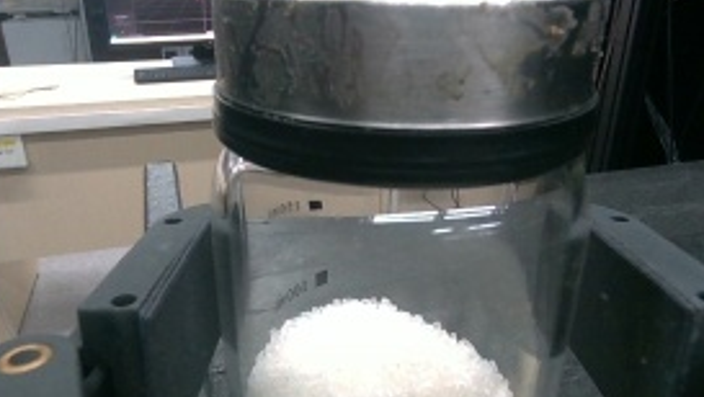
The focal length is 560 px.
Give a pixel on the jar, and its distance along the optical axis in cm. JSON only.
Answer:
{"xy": [406, 58], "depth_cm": 6.0}

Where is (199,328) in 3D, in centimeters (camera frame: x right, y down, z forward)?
(-2.4, 2.1, 8.9)

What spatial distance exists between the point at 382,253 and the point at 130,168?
1.345 meters

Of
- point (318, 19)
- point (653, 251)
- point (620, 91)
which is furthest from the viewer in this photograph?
point (620, 91)

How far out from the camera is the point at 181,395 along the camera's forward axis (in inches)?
3.28

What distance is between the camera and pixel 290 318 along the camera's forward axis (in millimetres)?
75

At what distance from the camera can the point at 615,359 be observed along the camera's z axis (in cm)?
8.7

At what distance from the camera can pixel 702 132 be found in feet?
3.954

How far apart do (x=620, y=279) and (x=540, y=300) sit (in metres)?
0.019

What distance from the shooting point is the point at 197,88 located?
1.384 metres

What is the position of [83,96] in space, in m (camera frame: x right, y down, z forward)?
(-0.640, -0.243, 1.326)

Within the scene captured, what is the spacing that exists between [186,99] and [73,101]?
0.264 metres

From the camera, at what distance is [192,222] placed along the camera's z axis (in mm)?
98

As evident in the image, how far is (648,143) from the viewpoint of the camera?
4.308 ft

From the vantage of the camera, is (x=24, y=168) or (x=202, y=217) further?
(x=24, y=168)

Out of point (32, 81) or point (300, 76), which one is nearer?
point (300, 76)

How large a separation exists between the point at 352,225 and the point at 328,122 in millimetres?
13

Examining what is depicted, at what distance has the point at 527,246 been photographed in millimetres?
71
